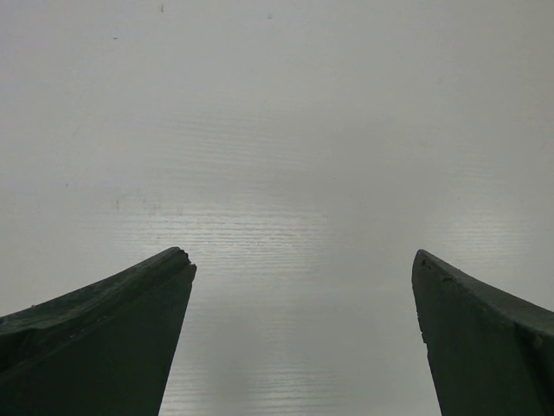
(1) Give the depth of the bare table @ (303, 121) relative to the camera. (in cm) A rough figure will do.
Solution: 32 cm
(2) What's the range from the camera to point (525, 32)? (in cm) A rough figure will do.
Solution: 36 cm
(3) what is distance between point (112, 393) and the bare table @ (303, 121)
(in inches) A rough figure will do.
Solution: 10 in
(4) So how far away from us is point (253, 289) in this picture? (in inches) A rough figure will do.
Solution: 11 in
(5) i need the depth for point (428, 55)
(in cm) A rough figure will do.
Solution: 34 cm
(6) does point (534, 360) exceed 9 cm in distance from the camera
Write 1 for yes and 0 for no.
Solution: 0
